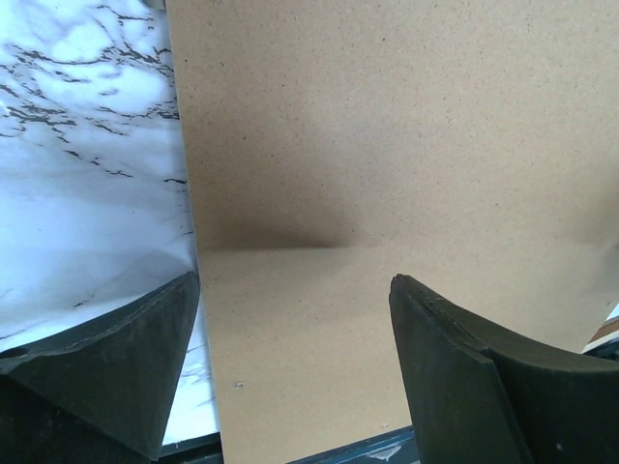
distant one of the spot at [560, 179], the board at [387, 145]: spot at [560, 179]
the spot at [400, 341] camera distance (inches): 5
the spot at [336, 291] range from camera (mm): 185
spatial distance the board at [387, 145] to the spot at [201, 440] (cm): 20
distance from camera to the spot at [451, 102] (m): 0.15
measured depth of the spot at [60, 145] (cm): 11
